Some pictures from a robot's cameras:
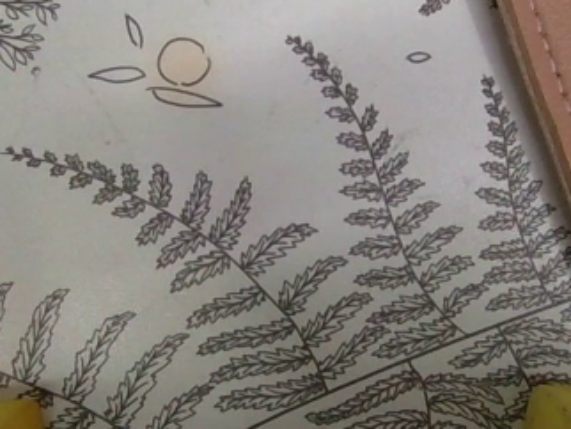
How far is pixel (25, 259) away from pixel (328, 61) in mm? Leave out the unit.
51
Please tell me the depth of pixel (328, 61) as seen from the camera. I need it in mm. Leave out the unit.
98
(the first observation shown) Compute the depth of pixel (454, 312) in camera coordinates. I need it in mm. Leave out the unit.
98
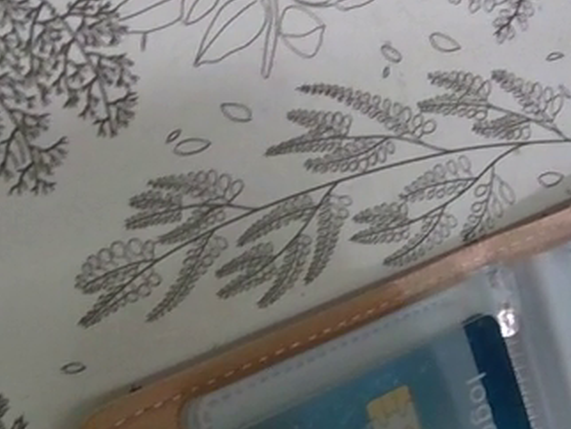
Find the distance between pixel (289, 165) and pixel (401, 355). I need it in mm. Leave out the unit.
38
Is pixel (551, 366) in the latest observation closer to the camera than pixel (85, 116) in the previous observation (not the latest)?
No
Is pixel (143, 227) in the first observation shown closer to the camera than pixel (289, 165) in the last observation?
Yes
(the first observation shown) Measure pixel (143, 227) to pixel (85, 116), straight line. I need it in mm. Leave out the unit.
18
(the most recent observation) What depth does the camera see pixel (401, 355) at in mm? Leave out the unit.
120
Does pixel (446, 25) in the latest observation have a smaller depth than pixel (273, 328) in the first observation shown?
No
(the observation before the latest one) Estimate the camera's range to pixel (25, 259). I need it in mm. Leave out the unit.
97
